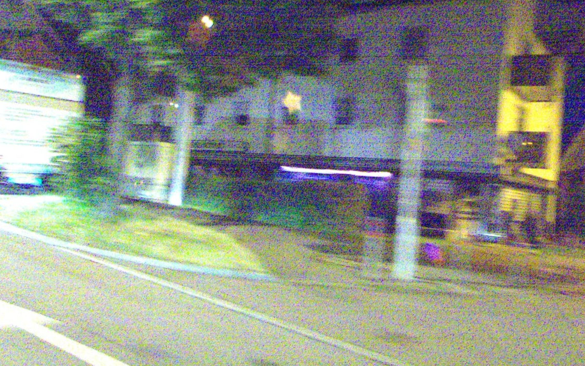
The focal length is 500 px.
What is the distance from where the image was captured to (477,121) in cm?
1803

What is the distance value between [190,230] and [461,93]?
12.4 metres

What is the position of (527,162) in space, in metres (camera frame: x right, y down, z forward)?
(8.53, -0.72, 17.50)

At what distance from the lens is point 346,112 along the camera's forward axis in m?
21.9

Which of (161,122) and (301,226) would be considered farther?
(161,122)

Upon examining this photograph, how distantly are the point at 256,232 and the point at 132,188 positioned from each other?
566cm

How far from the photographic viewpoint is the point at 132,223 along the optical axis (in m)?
10.1

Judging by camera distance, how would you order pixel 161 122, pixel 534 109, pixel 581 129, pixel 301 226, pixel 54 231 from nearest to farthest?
pixel 54 231
pixel 301 226
pixel 534 109
pixel 161 122
pixel 581 129

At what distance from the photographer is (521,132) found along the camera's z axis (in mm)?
20434

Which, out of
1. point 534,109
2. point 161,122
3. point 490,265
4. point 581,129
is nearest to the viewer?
point 490,265

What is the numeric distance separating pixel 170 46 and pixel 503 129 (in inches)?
520

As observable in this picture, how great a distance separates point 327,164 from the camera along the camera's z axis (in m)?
21.7

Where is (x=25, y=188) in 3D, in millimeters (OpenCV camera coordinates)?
(-6047, 115, 12093)

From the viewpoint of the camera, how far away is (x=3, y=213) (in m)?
10.2

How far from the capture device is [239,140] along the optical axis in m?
25.7

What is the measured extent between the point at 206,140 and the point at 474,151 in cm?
1450

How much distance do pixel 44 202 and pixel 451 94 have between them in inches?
550

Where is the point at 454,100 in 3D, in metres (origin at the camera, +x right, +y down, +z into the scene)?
(6.18, -3.03, 18.64)

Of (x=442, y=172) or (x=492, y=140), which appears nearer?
(x=492, y=140)

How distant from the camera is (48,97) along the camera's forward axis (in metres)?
11.7

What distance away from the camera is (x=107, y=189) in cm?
987

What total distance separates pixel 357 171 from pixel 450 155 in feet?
13.6

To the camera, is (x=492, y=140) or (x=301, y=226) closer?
(x=301, y=226)
